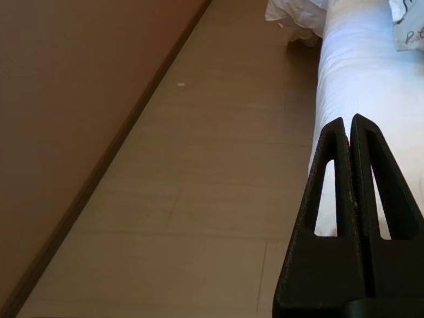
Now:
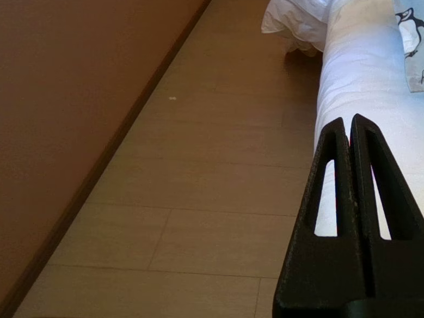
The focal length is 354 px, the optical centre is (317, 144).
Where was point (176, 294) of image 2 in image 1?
[190, 254]
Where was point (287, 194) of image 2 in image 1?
[290, 168]
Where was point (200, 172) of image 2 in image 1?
[209, 150]
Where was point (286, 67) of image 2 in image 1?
[287, 56]
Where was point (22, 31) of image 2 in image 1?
[51, 14]
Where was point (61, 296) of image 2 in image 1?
[86, 256]
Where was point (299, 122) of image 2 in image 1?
[300, 105]
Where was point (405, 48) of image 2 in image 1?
[394, 18]
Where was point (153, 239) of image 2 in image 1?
[167, 207]
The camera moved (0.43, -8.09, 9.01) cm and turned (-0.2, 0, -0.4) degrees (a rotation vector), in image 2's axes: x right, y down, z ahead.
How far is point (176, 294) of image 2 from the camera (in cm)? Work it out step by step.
Match in image 1: (190, 254)
Lens distortion: small
Corrected for the turn = (190, 254) rotated by (0.2, 0, 0.4) degrees = (189, 252)
Shift in y = 252 - 294 = -42 px
Pixels from centre = 252 - 144 = 108 px
Depth = (focal length * move down - pixels from centre * move ahead) / shift = (354 * (-8.09) - 108 * 9.01) / (-42) = (-2863.86 - 973.08) / (-42) = -3836.94 / (-42) = 91.4 cm
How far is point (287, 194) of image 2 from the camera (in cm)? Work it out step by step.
Match in image 1: (290, 168)
Lens distortion: small
Corrected for the turn = (290, 168) rotated by (0.2, 0, 0.4) degrees = (290, 167)
Shift in y = 167 - 194 = -27 px
Pixels from centre = 167 - 144 = 23 px
Depth = (focal length * move down - pixels from centre * move ahead) / shift = (354 * (-8.09) - 23 * 9.01) / (-27) = (-2863.86 - 207.23) / (-27) = -3071.09 / (-27) = 113.7 cm
